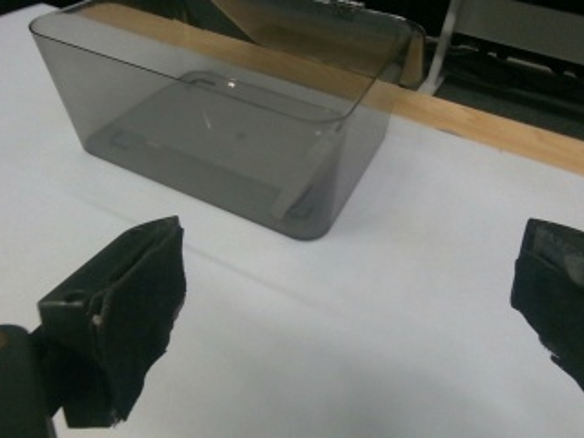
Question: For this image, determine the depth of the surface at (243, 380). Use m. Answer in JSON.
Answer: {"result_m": 0.211}

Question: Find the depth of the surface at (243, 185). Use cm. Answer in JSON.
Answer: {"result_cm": 26.3}

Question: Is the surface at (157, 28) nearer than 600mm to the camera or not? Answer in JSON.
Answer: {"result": true}

